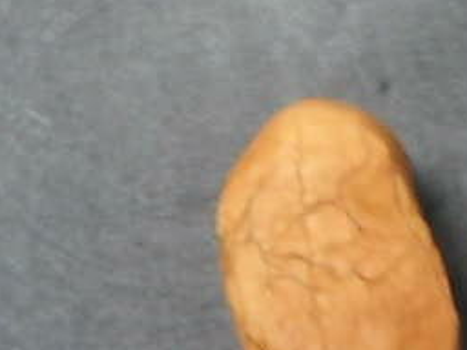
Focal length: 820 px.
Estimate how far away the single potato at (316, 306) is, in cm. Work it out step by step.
Real size ≈ 4.7 cm
Opposite edges: (235, 328), (447, 273)
Size in the image = sqrt((447 - 235)^2 + (328 - 273)^2) = 219 px
Distance = focal length * real size / size in the image = 820 * 4.7 / 219 = 17.6 cm
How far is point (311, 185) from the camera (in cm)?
18.4
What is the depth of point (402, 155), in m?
0.194
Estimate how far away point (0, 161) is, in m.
0.234
